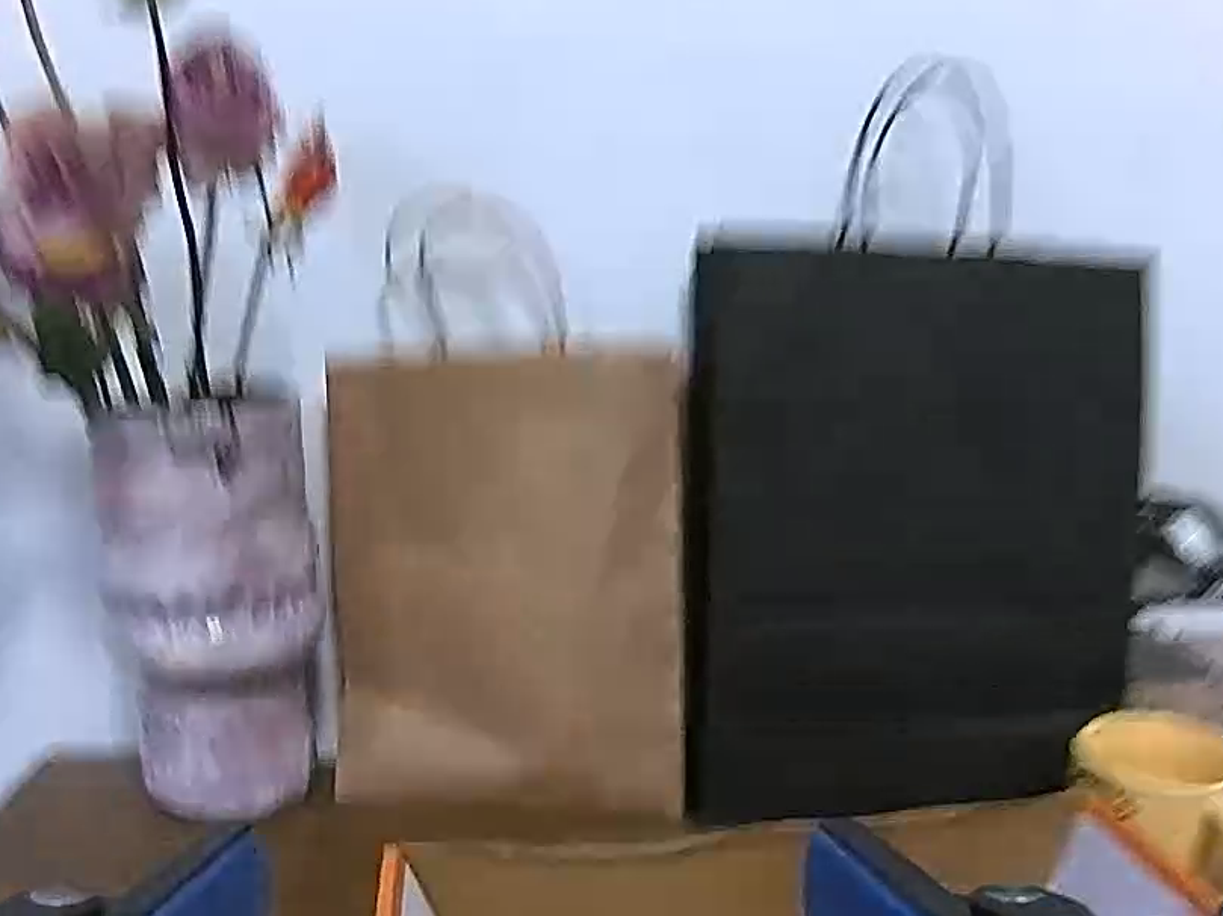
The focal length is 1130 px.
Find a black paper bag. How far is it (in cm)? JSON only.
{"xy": [909, 538], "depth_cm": 58.0}
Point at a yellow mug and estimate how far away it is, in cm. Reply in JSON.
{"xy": [1175, 785], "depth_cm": 47.6}
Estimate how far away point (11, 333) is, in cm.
55.3
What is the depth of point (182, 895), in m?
0.11
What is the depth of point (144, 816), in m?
0.64
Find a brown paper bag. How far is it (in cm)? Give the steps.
Position in the image: (508, 584)
Edge pixels: (503, 207), (506, 801)
Size in pixels = √((506 − 503)² + (801 − 207)²) = 594 px
True size ≈ 34.8 cm
Distance from the camera = focal length × true size / size in pixels = 1130 × 34.8 / 594 = 66.2 cm
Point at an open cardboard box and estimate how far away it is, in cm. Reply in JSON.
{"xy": [638, 888], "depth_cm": 47.9}
